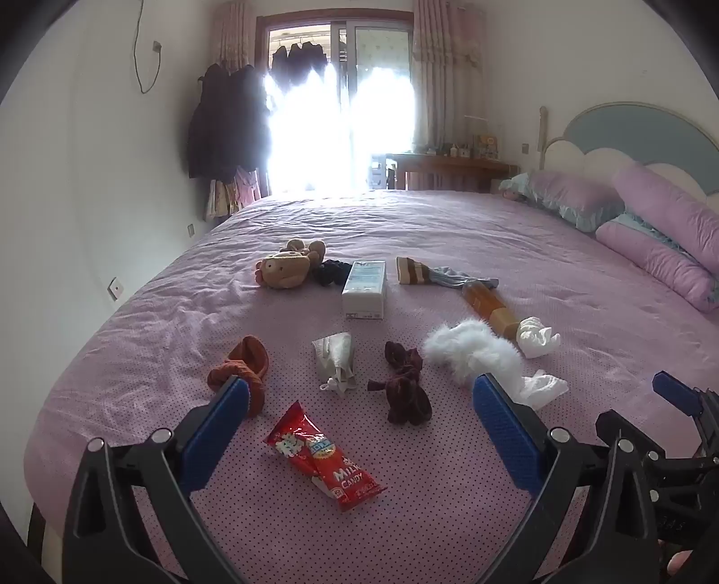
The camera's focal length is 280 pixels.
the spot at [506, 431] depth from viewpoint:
7.9cm.
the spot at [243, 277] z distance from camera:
48.4cm.
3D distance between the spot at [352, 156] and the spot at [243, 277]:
232.5cm.
